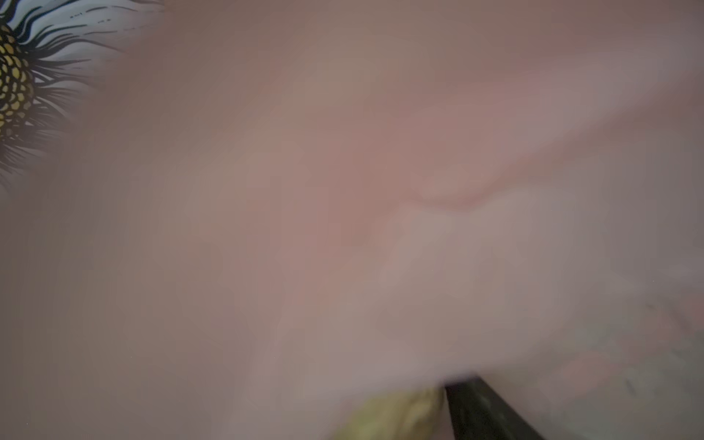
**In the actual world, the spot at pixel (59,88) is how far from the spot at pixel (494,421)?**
15.0 inches

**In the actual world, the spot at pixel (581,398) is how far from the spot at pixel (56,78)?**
16.5 inches

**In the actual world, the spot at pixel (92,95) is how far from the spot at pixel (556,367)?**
15.9 inches

